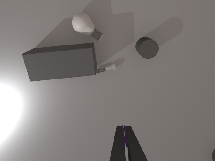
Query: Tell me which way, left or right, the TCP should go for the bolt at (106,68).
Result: Should be left.
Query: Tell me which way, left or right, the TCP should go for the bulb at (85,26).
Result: Should be left.
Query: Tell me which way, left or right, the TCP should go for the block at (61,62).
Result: Should be left.
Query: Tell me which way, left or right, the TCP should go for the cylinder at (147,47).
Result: Should be right.
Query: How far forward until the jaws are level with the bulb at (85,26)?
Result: Something like 13.7 cm.
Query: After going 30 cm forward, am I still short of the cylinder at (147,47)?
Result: no
